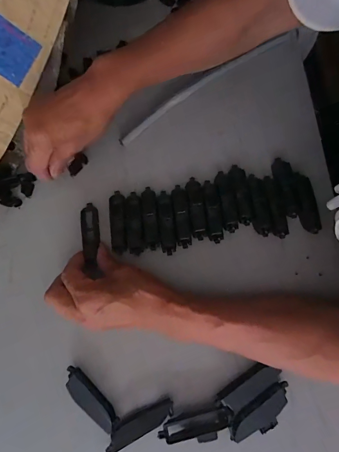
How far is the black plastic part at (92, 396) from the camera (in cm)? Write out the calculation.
Edge pixels: (67, 369), (114, 424)
True span ≈ 7.4 cm
Apparent span = √((114 − 67)² + (424 − 369)²) = 72 px
Focal length ≈ 310 px
Distance = focal length × true span ÷ apparent span = 310 × 7.4 ÷ 72 = 31.9 cm
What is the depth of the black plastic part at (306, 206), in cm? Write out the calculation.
Edge pixels: (299, 173), (312, 233)
True span ≈ 7.3 cm
Apparent span = √((312 − 299)² + (233 − 173)²) = 61 px
Distance = focal length × true span ÷ apparent span = 310 × 7.3 ÷ 61 = 37.1 cm
